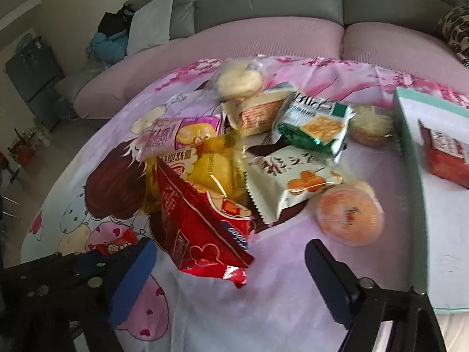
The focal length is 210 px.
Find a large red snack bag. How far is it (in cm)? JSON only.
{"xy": [207, 229], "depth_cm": 9.4}
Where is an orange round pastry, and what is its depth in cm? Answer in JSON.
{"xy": [348, 214], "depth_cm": 11.9}
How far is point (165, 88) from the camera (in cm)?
36.7
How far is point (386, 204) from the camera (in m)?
0.131
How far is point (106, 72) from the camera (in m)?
0.996
